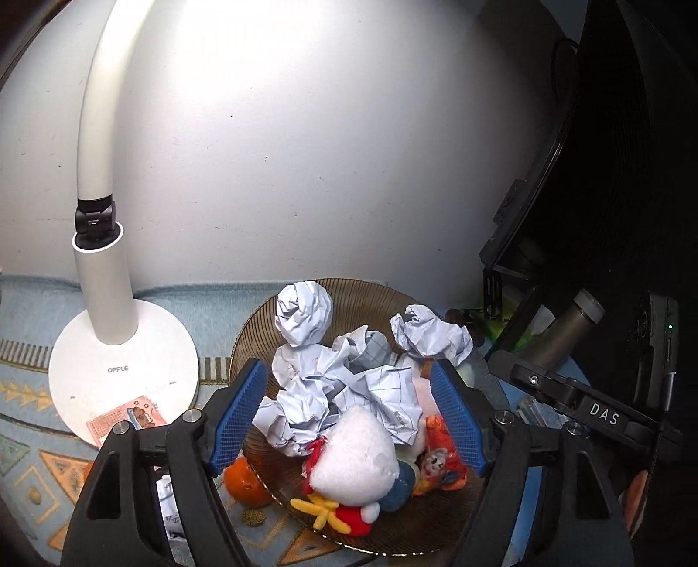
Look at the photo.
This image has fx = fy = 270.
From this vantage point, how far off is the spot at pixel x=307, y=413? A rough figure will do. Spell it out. Sixteen centimetres
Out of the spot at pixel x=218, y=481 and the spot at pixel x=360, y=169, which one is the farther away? The spot at pixel x=360, y=169
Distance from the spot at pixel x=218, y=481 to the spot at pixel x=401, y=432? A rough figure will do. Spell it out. Fourteen centimetres
